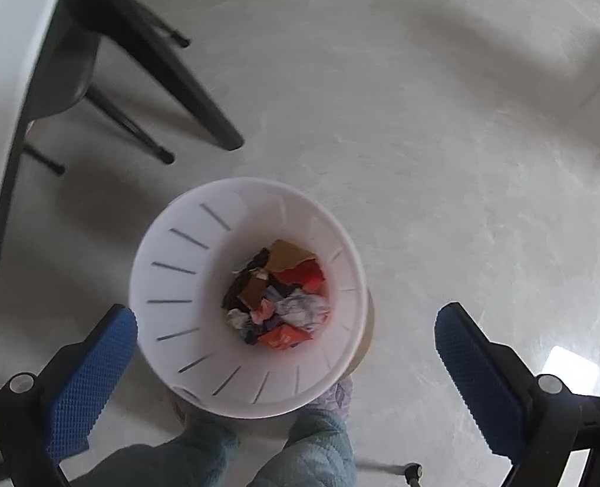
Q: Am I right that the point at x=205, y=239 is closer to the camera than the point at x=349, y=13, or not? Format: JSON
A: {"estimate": true}
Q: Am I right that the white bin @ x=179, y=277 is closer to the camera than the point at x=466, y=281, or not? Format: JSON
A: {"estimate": true}
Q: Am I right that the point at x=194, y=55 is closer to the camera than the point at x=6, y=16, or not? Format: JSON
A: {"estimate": false}
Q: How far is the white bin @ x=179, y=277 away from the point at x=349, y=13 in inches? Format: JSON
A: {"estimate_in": 37.9}
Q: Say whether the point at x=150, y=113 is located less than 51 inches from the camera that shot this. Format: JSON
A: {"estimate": true}
